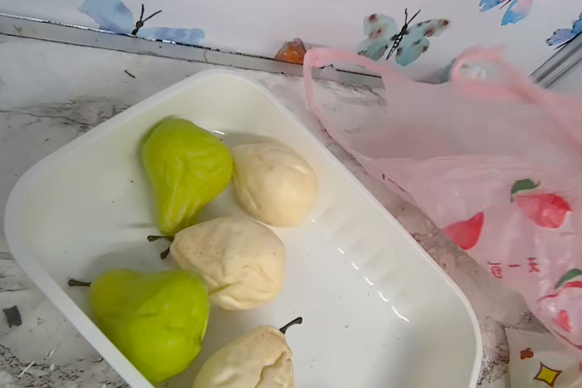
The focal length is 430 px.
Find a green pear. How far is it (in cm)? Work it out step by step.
Pixel: (185, 157)
Edge pixels: (144, 140), (207, 202)
Apparent span = sqrt((207 - 144)**2 + (202 - 140)**2) = 88 px
Real span ~ 6.8 cm
Distance from the camera = focal length * real span / apparent span = 430 * 6.8 / 88 = 33.2 cm
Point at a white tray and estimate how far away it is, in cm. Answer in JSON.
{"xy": [387, 344], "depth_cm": 42.5}
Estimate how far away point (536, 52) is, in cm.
77.2
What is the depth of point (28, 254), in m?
0.25
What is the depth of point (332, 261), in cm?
43.8
